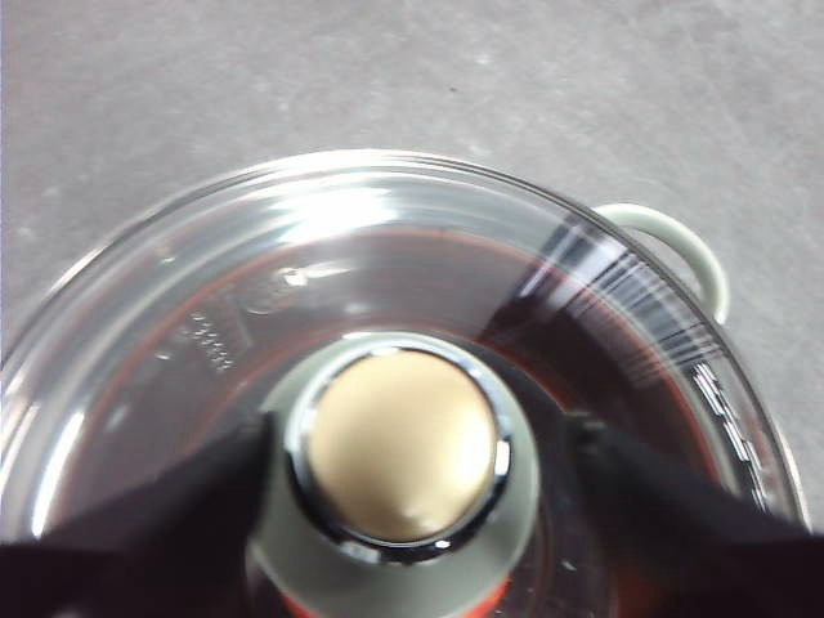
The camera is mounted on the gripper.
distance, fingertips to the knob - 11 mm
